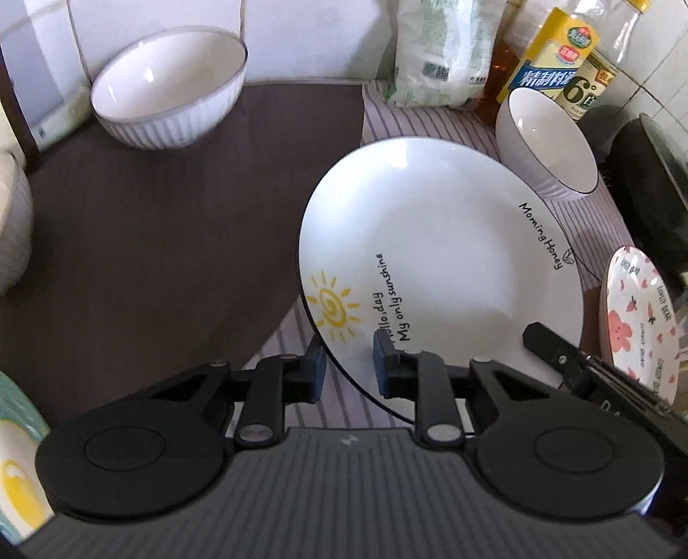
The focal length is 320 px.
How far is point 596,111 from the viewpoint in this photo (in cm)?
36.5

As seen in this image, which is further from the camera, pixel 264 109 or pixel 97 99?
pixel 264 109

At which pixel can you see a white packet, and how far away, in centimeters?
(443, 51), 21.8 centimeters

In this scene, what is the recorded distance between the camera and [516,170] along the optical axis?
229mm

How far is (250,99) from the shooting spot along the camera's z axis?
239mm

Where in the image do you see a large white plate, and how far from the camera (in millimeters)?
[447, 249], 209 millimeters

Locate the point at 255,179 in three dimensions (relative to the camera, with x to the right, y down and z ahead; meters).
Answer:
(-0.066, -0.063, 0.213)

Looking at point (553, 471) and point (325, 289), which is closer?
point (553, 471)

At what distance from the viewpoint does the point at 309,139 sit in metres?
0.235

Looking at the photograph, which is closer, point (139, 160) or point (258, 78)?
point (139, 160)

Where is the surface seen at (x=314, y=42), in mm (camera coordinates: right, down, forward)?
(-31, -203, 235)

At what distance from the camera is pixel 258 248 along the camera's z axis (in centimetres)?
19.6

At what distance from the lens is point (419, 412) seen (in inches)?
2.75

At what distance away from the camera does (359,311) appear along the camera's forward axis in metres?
0.176

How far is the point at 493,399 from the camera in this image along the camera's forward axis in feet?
0.238

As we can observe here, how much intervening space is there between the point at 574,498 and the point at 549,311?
0.588ft

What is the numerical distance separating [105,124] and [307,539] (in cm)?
23.2

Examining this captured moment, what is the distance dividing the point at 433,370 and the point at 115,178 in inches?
9.63

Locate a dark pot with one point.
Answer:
[653, 189]

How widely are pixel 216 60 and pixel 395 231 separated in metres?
0.190

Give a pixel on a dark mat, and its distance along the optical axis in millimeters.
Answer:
(150, 240), 181 millimeters
